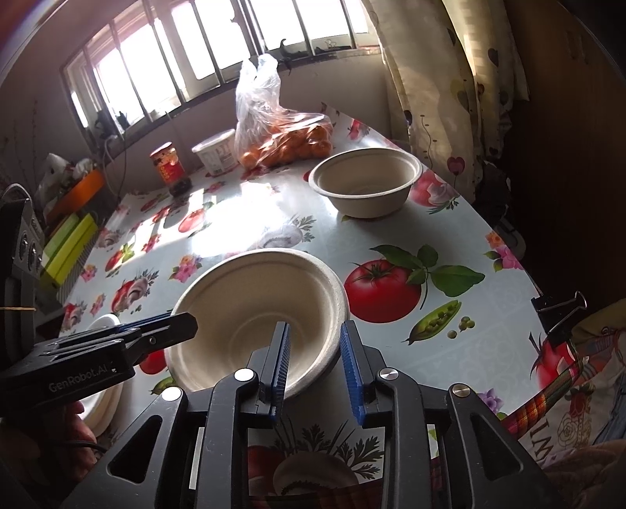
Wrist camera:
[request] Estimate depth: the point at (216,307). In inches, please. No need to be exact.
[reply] about 7 in
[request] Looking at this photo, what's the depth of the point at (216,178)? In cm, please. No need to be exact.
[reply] about 53 cm
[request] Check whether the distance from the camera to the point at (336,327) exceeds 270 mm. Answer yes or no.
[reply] no
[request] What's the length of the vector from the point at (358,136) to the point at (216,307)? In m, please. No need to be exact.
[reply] about 0.42 m
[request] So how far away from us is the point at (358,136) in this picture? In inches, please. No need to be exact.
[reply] about 17 in
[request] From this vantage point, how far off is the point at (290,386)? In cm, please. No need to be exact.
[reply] about 11 cm
